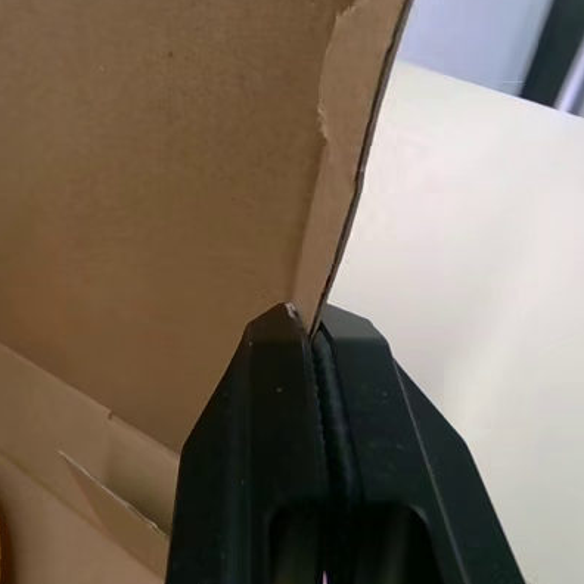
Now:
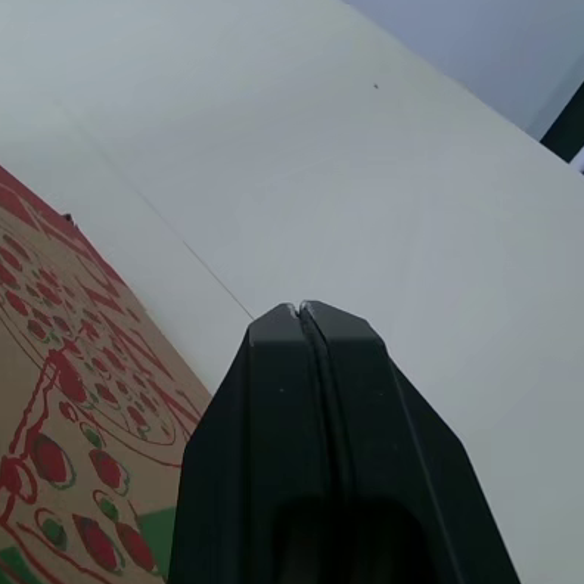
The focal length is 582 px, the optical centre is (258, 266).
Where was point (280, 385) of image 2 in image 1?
on the gripper
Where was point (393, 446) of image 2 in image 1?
on the gripper
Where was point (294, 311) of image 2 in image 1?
on the gripper
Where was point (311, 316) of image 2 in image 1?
on the gripper
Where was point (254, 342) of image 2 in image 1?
on the gripper
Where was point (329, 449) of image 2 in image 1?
on the gripper
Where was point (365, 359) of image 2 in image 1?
on the gripper
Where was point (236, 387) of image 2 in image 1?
on the gripper
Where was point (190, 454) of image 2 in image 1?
on the gripper
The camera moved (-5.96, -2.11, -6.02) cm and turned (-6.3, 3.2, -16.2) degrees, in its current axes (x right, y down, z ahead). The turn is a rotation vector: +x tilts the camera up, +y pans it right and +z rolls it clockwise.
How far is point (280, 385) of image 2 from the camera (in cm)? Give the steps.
In image 1: it moves with the camera, so can't triangulate
Estimated depth ≈ 6.8 cm
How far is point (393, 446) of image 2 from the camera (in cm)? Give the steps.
In image 1: it moves with the camera, so can't triangulate
Estimated depth ≈ 6.2 cm
